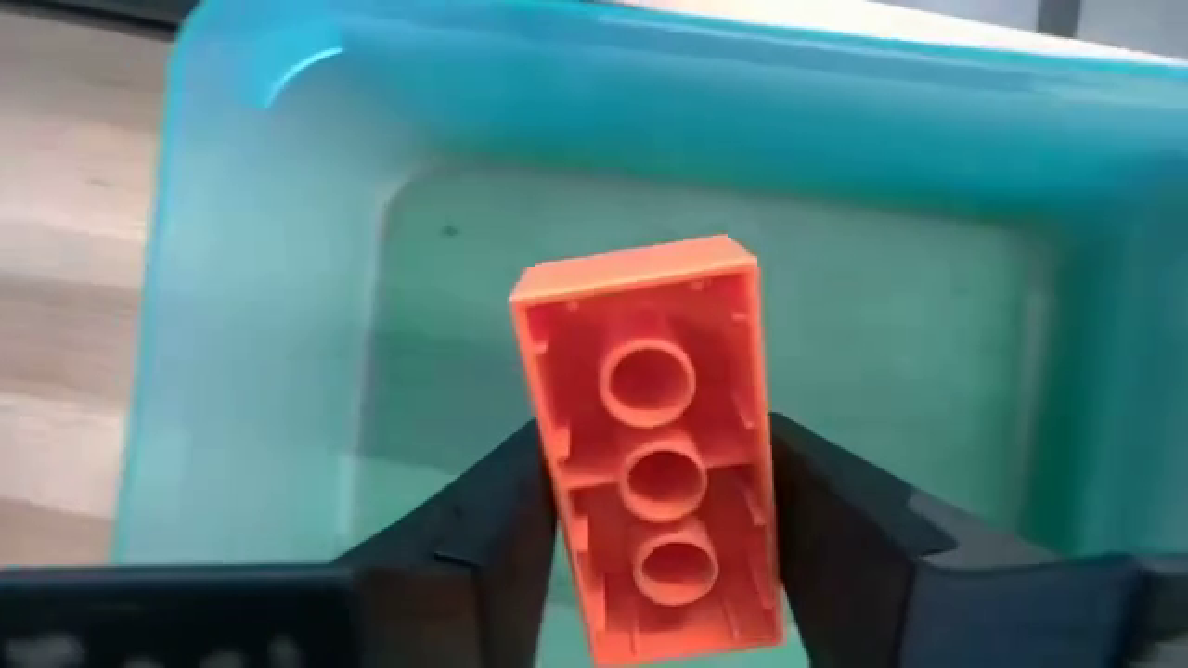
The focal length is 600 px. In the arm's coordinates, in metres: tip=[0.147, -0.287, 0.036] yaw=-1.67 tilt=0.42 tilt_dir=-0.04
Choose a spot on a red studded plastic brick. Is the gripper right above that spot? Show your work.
Red studded plastic brick: pixel (650, 446)
Where the gripper would land: (664, 437)
Offset right in the image ≈ -0.004 m
Offset up in the image ≈ 0.002 m
Image right, in the arm's axes = (cos(yaw), sin(yaw)) = (cos(-1.67), sin(-1.67)) = (-0.099, -0.995)
Image up, in the arm's axes = (-sin(yaw), cos(yaw)) = (0.995, -0.099)
Move = offset right · image right + offset up · image up = -0.004 · (-0.099, -0.995) + 0.002 · (0.995, -0.099) = (0.002, 0.004) m
New position = tip + move = (0.147, -0.287) + (0.002, 0.004) = (0.149, -0.283) m
Distance to move = √(0.002² + 0.004²) = 0.004 m
Lined up (within 0.02 m)? 0.004 < 0.02, so yes
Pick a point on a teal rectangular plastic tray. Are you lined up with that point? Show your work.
Teal rectangular plastic tray: pixel (966, 188)
Where the gripper would land: (664, 437)
Offset right in the image ≈ 0.073 m
Offset up in the image ≈ 0.055 m
Image right, in the arm's axes = (cos(yaw), sin(yaw)) = (cos(-1.67), sin(-1.67)) = (-0.099, -0.995)
Image up, in the arm's axes = (-sin(yaw), cos(yaw)) = (0.995, -0.099)
Move = offset right · image right + offset up · image up = 0.073 · (-0.099, -0.995) + 0.055 · (0.995, -0.099) = (0.047, -0.078) m
New position = tip + move = (0.147, -0.287) + (0.047, -0.078) = (0.194, -0.365) m
Distance to move = √(0.047² + (-0.078)²) = 0.091 m
Lined up (within 0.02 m)? 0.091 ≥ 0.02, so no
